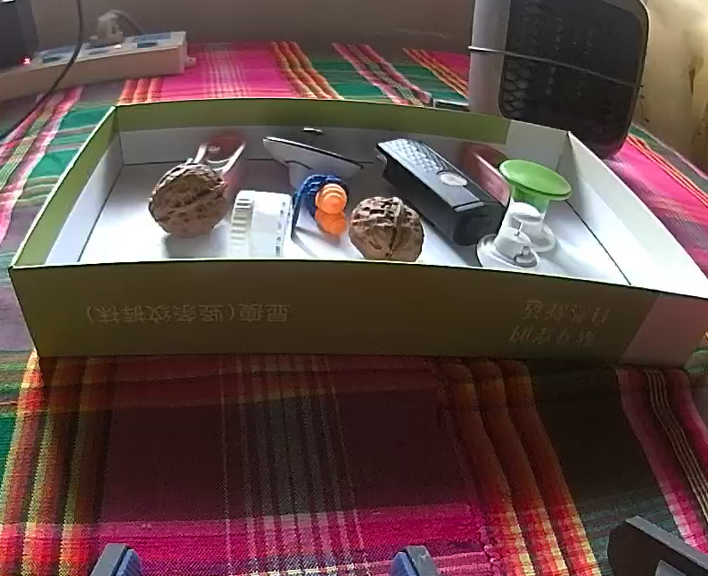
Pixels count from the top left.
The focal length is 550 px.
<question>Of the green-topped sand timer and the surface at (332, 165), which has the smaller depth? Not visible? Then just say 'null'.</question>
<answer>The green-topped sand timer</answer>
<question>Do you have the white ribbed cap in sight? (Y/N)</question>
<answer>Y</answer>
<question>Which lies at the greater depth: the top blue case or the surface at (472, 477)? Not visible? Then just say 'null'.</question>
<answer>null</answer>
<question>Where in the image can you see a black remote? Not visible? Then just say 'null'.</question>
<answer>(432, 188)</answer>
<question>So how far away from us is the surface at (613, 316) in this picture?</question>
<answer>17.2 centimeters</answer>
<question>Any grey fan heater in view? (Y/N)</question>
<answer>Y</answer>
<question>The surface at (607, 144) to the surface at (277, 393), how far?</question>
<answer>30.4 centimeters</answer>
